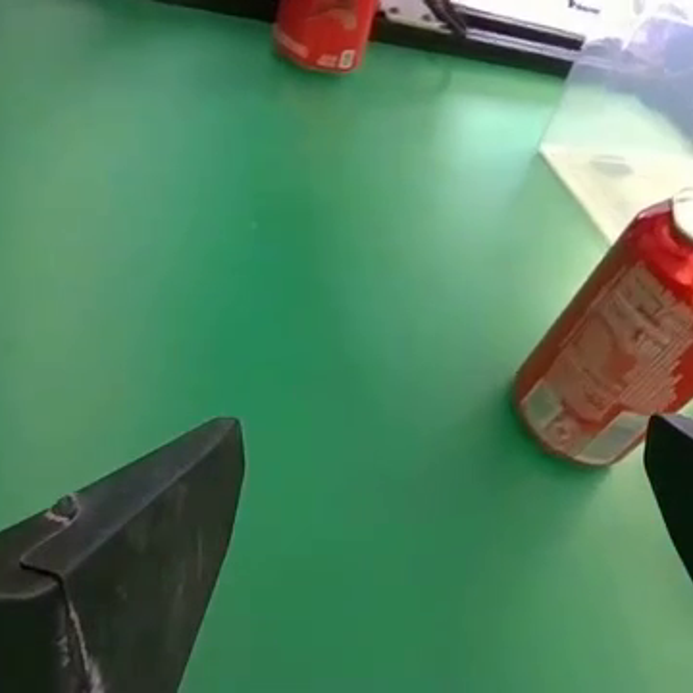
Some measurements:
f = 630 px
Prompt: In the end effector's frame, what is the left/right and up/down move toward the red cylindrical metal soda can at (320, 31)? (in metres)
Response: left: 0.068, up: 0.109

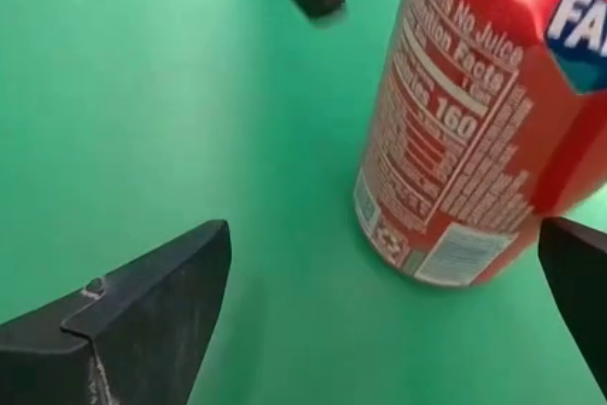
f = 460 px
Prompt: In the end effector's frame, what is the left/right and up/down move toward the red cylindrical metal soda can at (584, 16)? (in metres)
Response: right: 0.024, up: 0.053

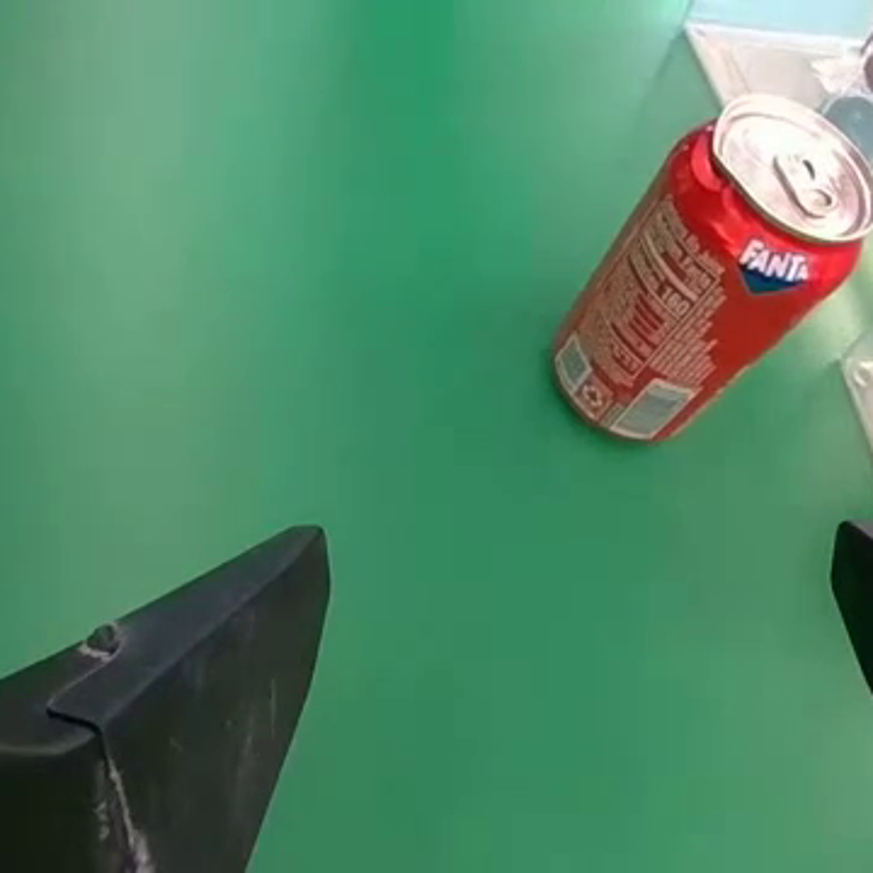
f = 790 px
Prompt: In the end effector's frame, what is the left/right and up/down move toward the red can at (733, 253)? (in metres)
Response: right: 0.047, up: 0.027

